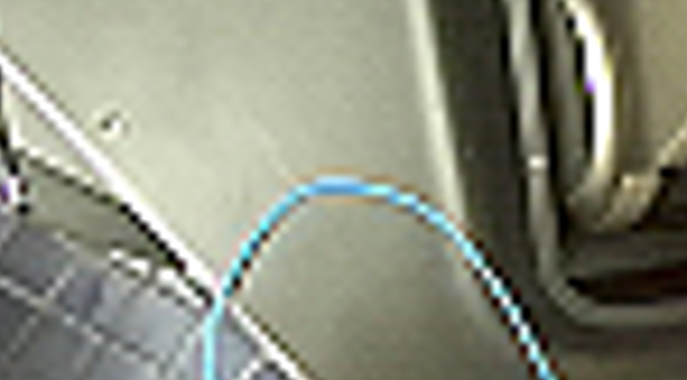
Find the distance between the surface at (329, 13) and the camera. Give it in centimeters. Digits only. 39
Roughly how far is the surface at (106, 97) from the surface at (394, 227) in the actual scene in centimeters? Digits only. 13
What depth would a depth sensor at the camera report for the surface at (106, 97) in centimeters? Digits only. 37
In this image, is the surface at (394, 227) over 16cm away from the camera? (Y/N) Y
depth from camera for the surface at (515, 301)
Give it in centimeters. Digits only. 38
